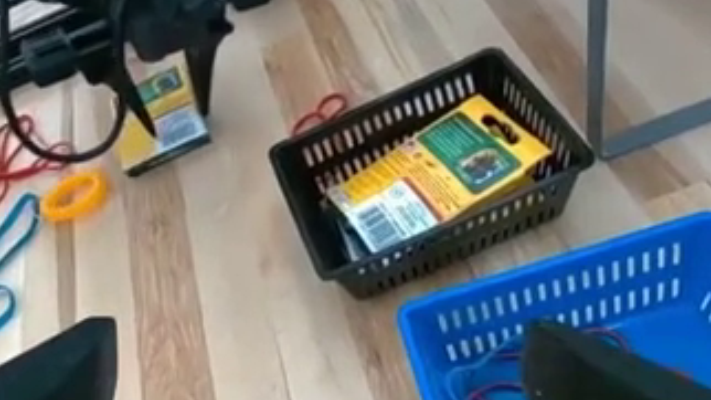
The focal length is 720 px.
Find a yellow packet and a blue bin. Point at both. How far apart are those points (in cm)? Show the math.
Yellow packet: at (475, 153), depth ≈ 42.0 cm
Blue bin: at (672, 283), depth ≈ 34.7 cm
Offset in the image plane ≈ 10.2 cm
Depth offset = 42.0 − 34.7 = 7.3 cm
Distance = √(offset in the image plane² + depth offset²) = √(10.2² + 7.3²) = 12.5 cm
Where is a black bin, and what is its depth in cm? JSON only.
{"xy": [332, 151], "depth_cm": 45.4}
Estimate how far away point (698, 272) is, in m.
0.338
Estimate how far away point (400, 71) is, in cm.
53.1
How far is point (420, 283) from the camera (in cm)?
41.7
